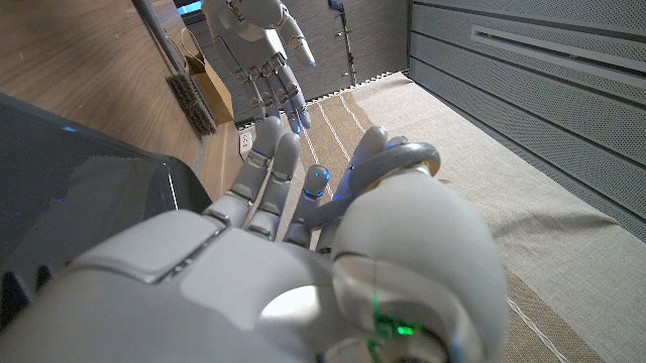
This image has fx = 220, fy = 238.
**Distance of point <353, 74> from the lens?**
Roughly 203.5 centimetres

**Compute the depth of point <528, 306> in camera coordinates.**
Roughly 42.6 centimetres

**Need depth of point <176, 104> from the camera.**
Roughly 48.5 centimetres

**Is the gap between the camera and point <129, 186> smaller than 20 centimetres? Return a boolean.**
False

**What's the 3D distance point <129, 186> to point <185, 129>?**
Roughly 24.5 centimetres

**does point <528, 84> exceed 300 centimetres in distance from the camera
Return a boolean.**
False

